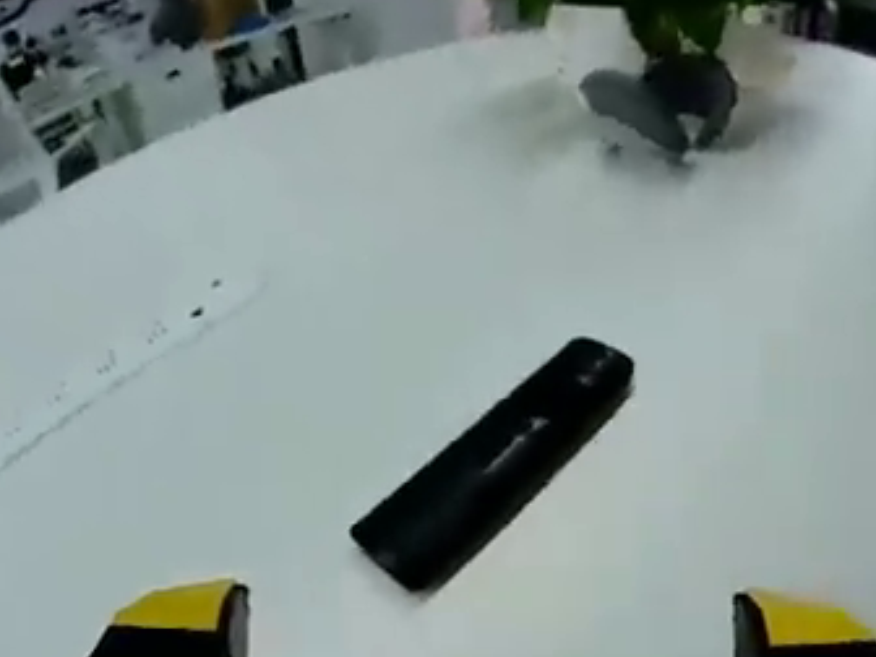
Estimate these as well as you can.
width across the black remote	40 mm
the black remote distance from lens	205 mm
